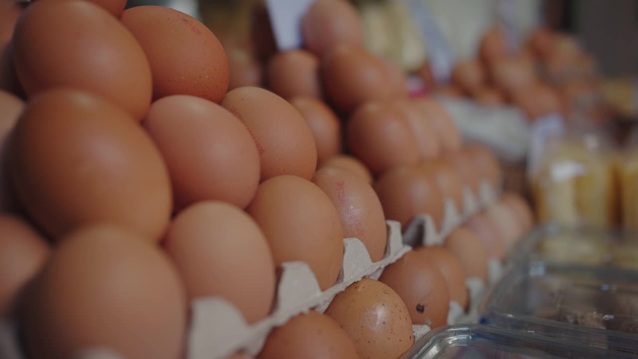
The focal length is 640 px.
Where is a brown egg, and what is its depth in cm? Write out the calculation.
Pixel: (88, 167)
Edge pixels: (17, 124), (168, 215)
Size in pixels = √((168 − 17)² + (215 − 124)²) = 176 px
Physical size ≈ 5.8 cm
Distance = focal length × physical size / size in pixels = 640 × 5.8 / 176 = 21.1 cm
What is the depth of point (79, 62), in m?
0.225
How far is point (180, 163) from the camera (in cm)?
23.6
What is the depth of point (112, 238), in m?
0.199
